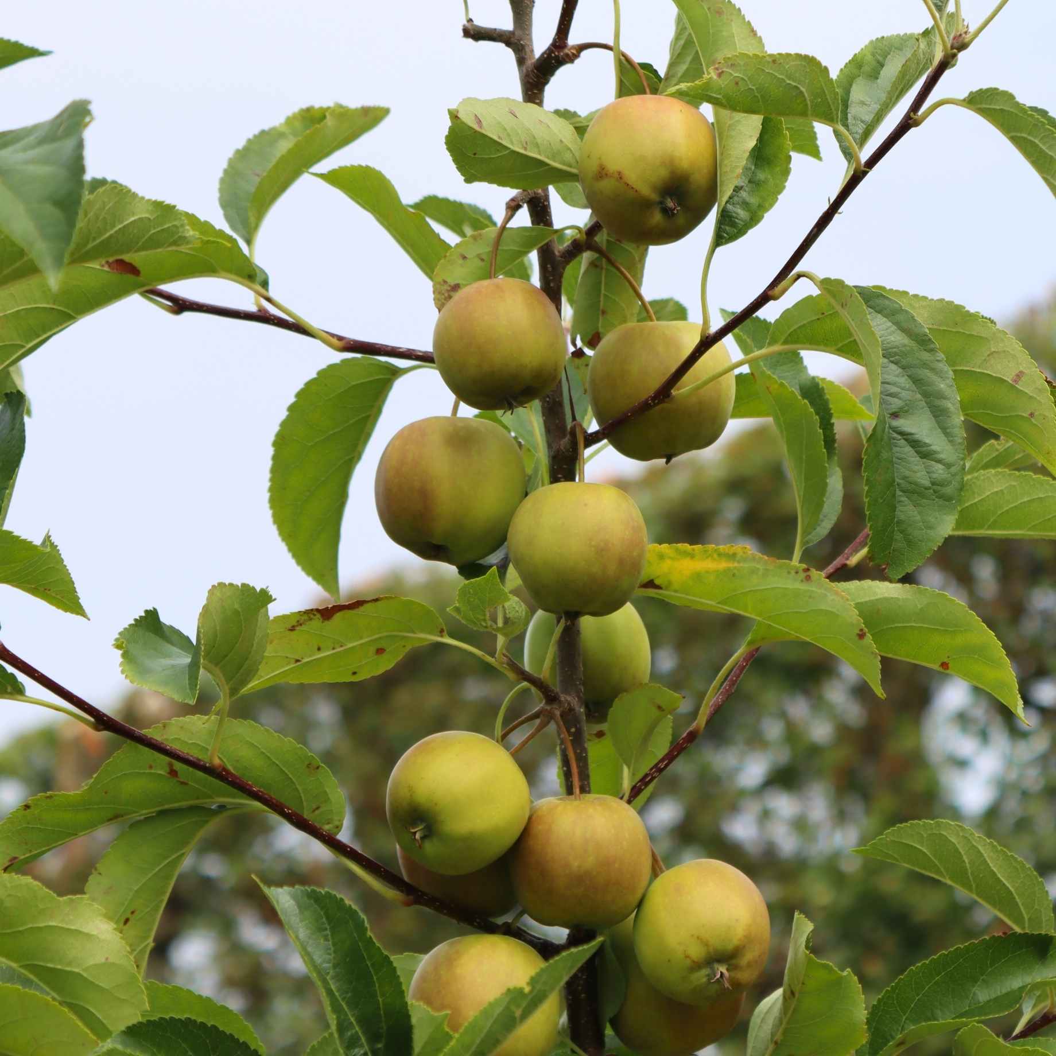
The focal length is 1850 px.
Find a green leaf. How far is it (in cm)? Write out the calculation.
Location: (910, 442)
Edge pixels: (906, 310), (912, 569)
Apparent span = √((912 - 906)² + (569 - 310)²) = 259 px
Actual span ≈ 9.5 cm
Depth = focal length · actual span / apparent span = 1850 · 9.5 / 259 = 67.9 cm
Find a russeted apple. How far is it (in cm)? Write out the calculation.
Location: (450, 488)
Edge pixels: (385, 532), (515, 442)
Apparent span = √((515 - 385)² + (532 - 442)²) = 158 px
Actual span ≈ 6.4 cm
Depth = focal length · actual span / apparent span = 1850 · 6.4 / 158 = 74.9 cm
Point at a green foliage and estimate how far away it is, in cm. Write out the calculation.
Location: (325, 459)
Edge pixels: (298, 563), (353, 358)
Apparent span = √((353 - 298)² + (563 - 358)²) = 212 px
Actual span ≈ 9.5 cm
Depth = focal length · actual span / apparent span = 1850 · 9.5 / 212 = 82.9 cm
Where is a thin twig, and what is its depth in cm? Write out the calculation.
Location: (787, 267)
Edge pixels: (590, 445), (955, 58)
Apparent span = √((955 - 590)² + (445 - 58)²) = 532 px
Actual span ≈ 19.6 cm
Depth = focal length · actual span / apparent span = 1850 · 19.6 / 532 = 68.2 cm
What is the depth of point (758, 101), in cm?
65.5
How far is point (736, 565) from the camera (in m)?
0.685
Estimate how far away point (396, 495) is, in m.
0.752
